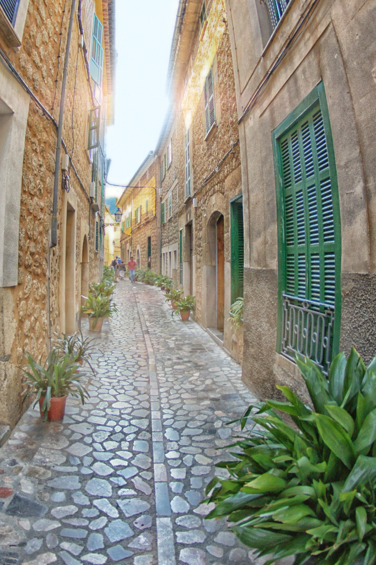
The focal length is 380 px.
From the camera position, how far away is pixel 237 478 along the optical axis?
2.54m

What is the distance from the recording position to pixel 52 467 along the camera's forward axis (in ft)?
10.2

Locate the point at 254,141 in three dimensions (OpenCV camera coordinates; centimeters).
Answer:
(87, -192, 499)

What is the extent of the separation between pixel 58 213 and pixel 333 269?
12.1 feet

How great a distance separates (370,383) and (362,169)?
57.2 inches

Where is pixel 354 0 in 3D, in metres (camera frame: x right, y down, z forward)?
(1.20, -2.06, 2.62)

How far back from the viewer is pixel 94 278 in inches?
519

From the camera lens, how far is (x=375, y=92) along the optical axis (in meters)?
2.53

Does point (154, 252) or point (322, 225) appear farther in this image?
point (154, 252)

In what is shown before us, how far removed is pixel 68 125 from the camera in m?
5.81

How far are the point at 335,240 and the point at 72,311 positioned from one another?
5.30 m

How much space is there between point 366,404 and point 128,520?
5.48 feet

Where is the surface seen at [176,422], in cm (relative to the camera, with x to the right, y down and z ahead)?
(-15, 137, 410)

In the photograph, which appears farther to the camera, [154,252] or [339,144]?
[154,252]

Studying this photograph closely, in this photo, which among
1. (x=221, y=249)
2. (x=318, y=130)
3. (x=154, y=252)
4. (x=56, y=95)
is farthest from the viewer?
(x=154, y=252)

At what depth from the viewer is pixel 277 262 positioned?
4463 millimetres

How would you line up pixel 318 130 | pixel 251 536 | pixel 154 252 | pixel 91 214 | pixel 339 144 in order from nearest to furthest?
pixel 251 536, pixel 339 144, pixel 318 130, pixel 91 214, pixel 154 252

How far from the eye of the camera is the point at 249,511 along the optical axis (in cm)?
215

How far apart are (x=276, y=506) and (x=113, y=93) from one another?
1514 centimetres

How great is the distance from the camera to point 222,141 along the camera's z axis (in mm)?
7075

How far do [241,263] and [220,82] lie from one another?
3.66 m

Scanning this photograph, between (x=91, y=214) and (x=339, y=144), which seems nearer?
(x=339, y=144)

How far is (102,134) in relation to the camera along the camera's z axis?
1342cm
